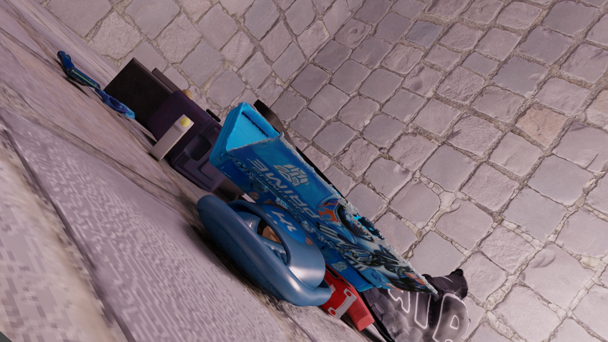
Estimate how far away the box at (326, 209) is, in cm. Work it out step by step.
Opposite edges: (226, 114), (436, 293)
Physical size across the view ≈ 28.6 cm
Size in pixels = √((436 − 226)² + (293 − 114)²) = 276 px
Focal length ≈ 440 px
Depth = focal length × physical size ÷ size in pixels = 440 × 28.6 ÷ 276 = 45.6 cm
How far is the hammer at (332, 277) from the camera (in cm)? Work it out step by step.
Opposite edges: (254, 102), (358, 330)
Physical size across the view ≈ 32.6 cm
Size in pixels = √((358 − 254)² + (330 − 102)²) = 251 px
Depth = focal length × physical size ÷ size in pixels = 440 × 32.6 ÷ 251 = 57.1 cm
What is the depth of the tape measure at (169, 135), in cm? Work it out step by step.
Opposite edges: (188, 118), (153, 156)
Physical size across the view ≈ 6.5 cm
Size in pixels = √((188 − 153)² + (156 − 118)²) = 52 px
Depth = focal length × physical size ÷ size in pixels = 440 × 6.5 ÷ 52 = 55.0 cm
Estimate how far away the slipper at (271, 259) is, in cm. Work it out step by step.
Opposite edges: (209, 195), (320, 305)
Physical size across the view ≈ 14.1 cm
Size in pixels = √((320 − 209)² + (305 − 195)²) = 156 px
Depth = focal length × physical size ÷ size in pixels = 440 × 14.1 ÷ 156 = 39.8 cm
